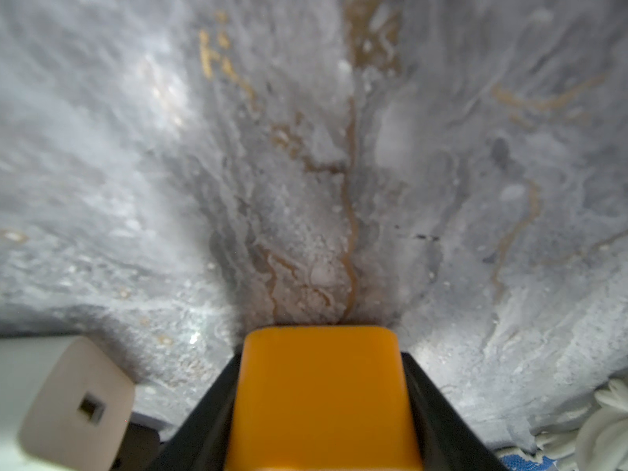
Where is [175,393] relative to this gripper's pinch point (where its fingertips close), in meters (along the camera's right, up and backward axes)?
(-0.060, -0.015, -0.017)

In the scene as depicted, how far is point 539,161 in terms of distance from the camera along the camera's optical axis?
0.051m

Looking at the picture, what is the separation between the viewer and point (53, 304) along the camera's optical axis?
0.070m

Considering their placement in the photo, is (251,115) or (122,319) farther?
(122,319)

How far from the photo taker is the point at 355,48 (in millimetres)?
37

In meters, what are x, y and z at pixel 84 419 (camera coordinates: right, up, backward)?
(-0.066, -0.049, -0.080)

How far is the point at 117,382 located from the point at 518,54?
0.438 feet

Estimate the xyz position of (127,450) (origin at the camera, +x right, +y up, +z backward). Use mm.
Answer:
(-86, -92, -129)

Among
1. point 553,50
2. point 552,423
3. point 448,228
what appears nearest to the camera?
point 553,50

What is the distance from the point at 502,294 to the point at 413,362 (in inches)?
1.39

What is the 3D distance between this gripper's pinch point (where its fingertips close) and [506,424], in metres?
0.202

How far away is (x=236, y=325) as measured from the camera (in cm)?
8.3

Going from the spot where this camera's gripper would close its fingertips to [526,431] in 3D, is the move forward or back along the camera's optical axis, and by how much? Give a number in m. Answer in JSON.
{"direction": "forward", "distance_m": 0.131}

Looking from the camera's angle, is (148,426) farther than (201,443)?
Yes

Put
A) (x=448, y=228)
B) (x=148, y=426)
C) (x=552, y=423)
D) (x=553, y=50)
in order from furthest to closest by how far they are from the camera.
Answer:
1. (x=552, y=423)
2. (x=148, y=426)
3. (x=448, y=228)
4. (x=553, y=50)

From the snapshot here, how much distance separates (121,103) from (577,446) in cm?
26.4

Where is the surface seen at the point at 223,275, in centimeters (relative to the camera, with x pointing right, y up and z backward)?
(-2.2, -0.9, -6.7)

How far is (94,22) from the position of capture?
34 mm

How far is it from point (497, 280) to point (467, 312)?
16mm

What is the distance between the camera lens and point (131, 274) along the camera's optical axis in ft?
0.212

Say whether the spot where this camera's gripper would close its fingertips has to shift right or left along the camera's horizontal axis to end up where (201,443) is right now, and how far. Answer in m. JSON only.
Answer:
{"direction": "left", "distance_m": 0.031}

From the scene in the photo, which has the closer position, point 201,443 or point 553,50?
point 553,50

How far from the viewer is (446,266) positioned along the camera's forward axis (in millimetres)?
71

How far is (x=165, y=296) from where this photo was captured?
2.79 inches

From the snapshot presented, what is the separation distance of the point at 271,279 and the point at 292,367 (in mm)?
23

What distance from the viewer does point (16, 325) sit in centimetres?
7.5

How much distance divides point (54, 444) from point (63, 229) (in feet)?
0.177
